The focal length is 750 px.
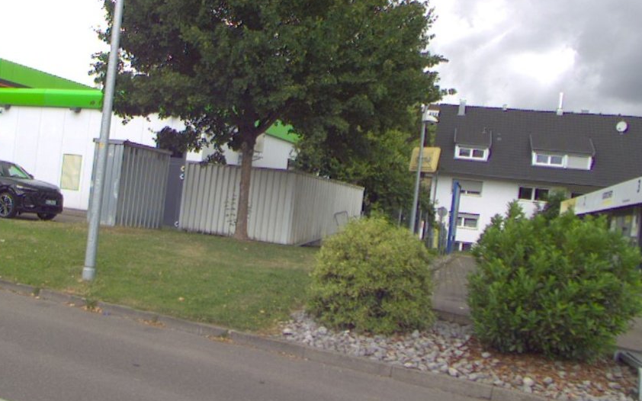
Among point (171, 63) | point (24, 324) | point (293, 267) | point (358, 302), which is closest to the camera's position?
point (24, 324)

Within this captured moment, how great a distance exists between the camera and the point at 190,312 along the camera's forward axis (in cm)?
949

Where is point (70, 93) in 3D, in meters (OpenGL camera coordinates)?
(-8.93, 3.72, -25.93)

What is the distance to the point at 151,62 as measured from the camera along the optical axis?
15792 millimetres

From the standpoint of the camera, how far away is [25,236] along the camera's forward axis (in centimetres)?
1317

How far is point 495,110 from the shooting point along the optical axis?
7020 centimetres

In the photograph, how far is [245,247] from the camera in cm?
1523

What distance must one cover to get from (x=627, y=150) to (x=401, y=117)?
180 ft

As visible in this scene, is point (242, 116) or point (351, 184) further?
point (351, 184)

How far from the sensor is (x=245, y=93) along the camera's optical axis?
1399 centimetres

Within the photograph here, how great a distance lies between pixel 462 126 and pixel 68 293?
2414 inches

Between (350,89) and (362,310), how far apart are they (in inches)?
266

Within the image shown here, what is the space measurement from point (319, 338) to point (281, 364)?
1.05 metres

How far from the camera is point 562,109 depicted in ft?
228

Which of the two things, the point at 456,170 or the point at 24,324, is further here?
the point at 456,170

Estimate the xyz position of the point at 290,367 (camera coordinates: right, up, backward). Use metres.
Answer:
(-0.34, -1.70, -7.96)

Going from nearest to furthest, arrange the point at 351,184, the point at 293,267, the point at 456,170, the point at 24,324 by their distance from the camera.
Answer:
the point at 24,324
the point at 293,267
the point at 351,184
the point at 456,170

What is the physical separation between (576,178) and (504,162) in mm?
5336

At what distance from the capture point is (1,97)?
2721 cm

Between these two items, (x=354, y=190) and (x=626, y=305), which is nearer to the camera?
(x=626, y=305)

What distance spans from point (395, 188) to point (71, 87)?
48.5ft

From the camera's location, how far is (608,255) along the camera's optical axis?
338 inches

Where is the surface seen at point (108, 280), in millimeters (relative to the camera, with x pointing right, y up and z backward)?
(-3142, -1134, -10756)
